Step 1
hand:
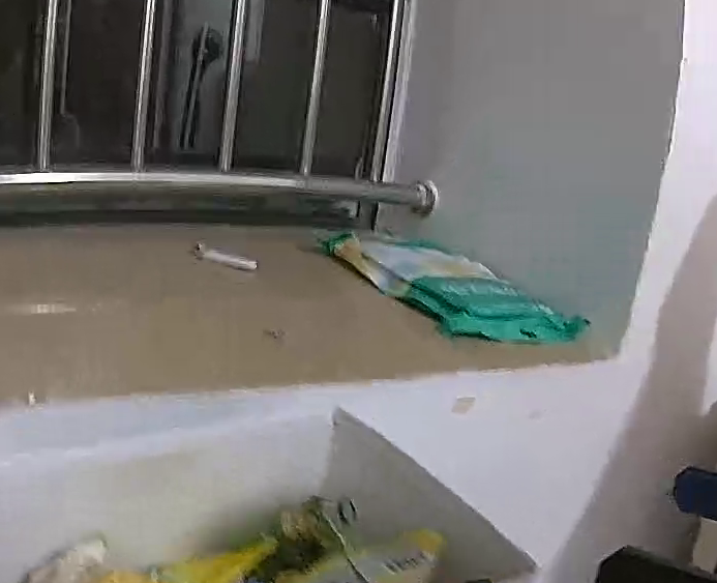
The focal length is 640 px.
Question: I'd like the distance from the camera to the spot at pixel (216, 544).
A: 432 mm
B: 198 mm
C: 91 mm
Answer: A

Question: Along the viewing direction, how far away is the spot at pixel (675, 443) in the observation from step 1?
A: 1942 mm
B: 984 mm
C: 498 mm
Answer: B

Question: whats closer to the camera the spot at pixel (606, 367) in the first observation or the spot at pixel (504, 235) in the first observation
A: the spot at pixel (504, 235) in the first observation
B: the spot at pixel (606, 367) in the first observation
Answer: B

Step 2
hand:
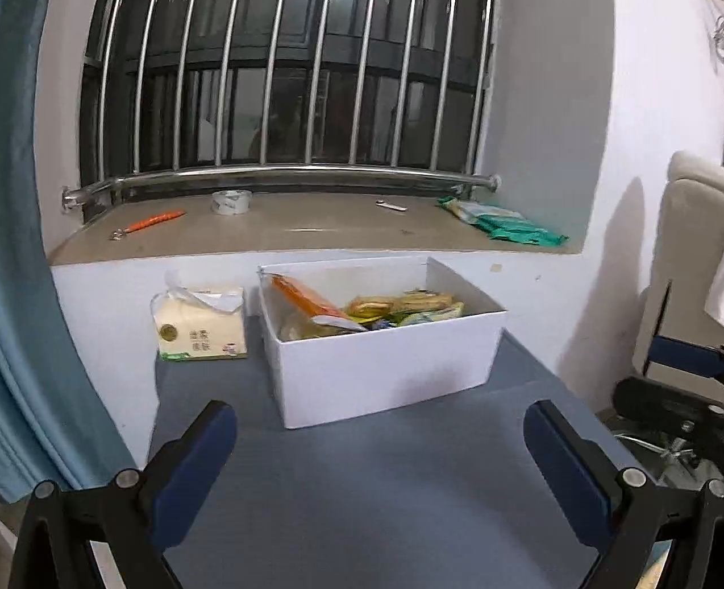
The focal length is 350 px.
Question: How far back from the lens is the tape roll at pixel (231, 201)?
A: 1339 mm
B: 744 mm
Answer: B

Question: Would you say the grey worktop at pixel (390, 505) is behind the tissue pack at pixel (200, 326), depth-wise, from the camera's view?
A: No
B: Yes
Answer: A

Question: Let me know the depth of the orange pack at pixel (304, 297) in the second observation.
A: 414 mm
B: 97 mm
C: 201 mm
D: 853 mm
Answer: A

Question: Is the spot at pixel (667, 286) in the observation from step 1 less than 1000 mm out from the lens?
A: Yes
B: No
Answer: A

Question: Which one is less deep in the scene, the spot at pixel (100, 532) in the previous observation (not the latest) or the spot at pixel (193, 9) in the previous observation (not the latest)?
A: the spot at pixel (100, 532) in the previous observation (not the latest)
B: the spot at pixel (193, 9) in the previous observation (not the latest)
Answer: A

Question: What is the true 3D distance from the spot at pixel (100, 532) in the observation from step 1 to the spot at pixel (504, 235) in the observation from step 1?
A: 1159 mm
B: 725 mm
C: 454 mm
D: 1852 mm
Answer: B

